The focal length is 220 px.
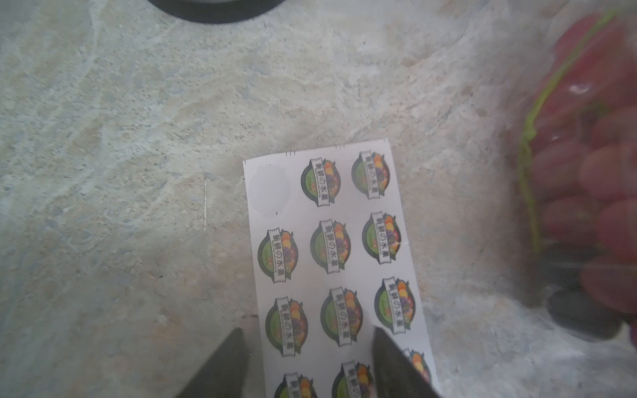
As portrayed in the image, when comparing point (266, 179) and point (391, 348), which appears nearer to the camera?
point (391, 348)

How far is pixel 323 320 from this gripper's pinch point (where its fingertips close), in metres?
0.008

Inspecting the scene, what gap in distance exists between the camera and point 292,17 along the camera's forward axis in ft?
0.407

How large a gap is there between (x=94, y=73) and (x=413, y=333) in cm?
19.8

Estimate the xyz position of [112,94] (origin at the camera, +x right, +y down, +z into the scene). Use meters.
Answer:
(-0.101, -0.056, 0.114)

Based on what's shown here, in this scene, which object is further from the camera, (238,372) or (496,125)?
(496,125)

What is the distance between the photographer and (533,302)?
0.330ft

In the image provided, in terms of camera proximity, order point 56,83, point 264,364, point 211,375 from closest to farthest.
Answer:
1. point 211,375
2. point 264,364
3. point 56,83

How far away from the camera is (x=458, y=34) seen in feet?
0.407

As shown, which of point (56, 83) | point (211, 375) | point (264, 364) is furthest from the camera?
point (56, 83)

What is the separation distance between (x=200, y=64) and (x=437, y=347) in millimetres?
173

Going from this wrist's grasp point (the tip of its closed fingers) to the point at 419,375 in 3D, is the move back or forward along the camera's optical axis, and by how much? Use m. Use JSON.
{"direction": "back", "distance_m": 0.028}

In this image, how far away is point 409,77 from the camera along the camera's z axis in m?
0.119

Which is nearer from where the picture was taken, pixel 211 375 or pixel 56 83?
pixel 211 375

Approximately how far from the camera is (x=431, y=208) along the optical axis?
107 millimetres

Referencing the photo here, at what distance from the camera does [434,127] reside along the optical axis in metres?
0.115

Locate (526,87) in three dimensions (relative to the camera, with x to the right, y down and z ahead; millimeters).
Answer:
(117, -61, 119)

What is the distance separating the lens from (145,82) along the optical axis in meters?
0.116

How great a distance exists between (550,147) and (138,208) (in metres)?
0.182

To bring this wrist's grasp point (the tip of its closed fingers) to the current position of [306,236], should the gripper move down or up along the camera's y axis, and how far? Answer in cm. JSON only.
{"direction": "up", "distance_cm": 3.8}

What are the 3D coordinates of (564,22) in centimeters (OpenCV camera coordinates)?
(14.5, -9.9, 12.7)

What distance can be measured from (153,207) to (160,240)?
15mm

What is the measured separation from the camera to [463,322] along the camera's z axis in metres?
0.099

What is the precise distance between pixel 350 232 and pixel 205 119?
9.0 cm

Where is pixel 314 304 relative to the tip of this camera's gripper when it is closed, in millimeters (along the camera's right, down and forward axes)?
(2, -11, 3)

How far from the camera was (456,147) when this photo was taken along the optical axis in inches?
4.45
